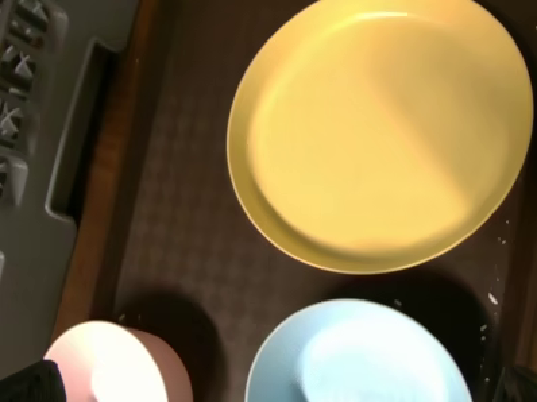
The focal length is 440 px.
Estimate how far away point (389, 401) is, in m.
0.259
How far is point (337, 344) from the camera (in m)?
0.273
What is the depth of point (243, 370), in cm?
30.1
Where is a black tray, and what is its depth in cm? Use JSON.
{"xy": [211, 289], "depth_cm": 31.8}
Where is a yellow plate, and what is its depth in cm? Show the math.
Position in the image: (378, 132)
Edges: (228, 136), (529, 136)
Apparent size = 529 - 228 = 301 px
True size: about 18.4 cm
Depth = focal length * true size / apparent size = 440 * 18.4 / 301 = 26.9 cm
